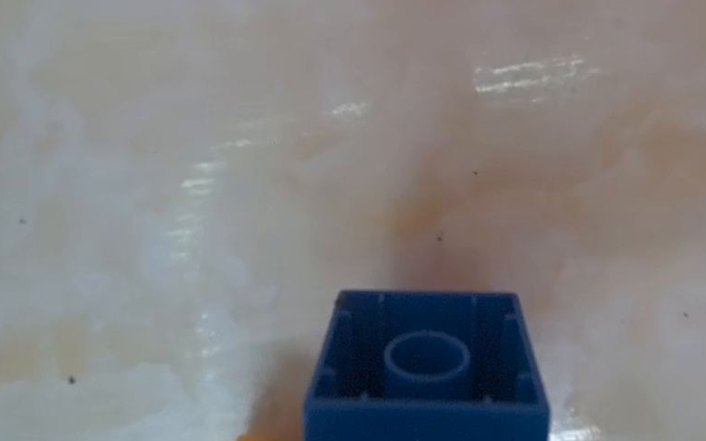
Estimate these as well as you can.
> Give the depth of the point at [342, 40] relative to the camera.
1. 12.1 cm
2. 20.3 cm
1. 12.1 cm
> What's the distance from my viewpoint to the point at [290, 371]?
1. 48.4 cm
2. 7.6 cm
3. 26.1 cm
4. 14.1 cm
4. 14.1 cm
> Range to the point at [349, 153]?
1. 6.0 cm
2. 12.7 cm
2. 12.7 cm
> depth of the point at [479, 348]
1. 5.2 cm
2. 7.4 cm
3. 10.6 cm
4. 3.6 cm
3. 10.6 cm
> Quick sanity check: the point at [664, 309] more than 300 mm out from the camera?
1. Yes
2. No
2. No
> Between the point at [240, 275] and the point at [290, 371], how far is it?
2.3 cm
